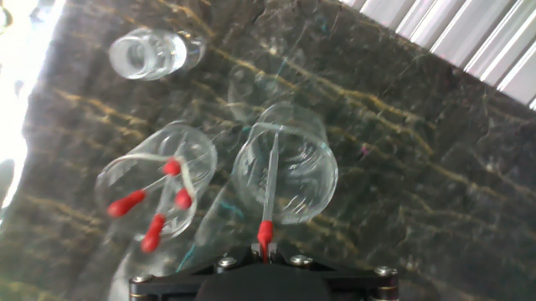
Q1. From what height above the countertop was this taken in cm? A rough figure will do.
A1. 38 cm

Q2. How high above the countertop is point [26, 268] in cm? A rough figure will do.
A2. 0 cm

